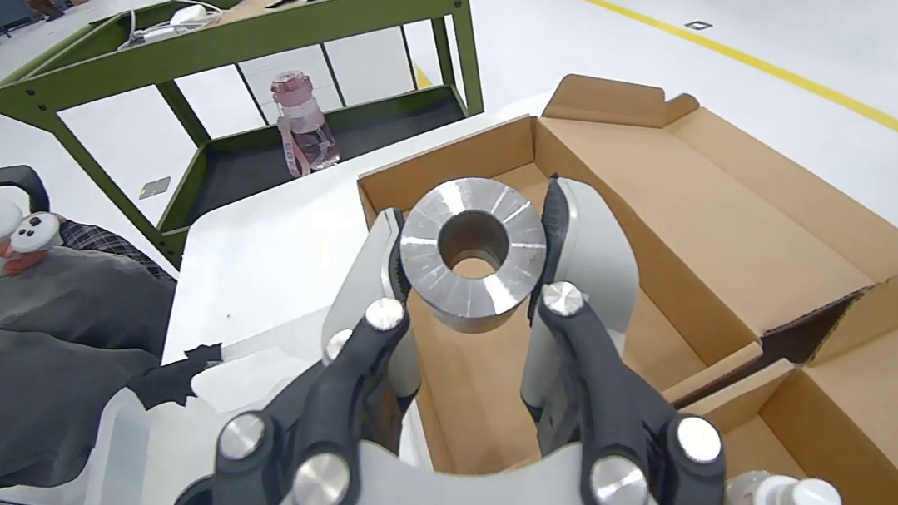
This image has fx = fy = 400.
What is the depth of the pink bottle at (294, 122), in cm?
81.8
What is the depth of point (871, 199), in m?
1.116
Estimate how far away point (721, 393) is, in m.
0.221
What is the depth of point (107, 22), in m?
0.724
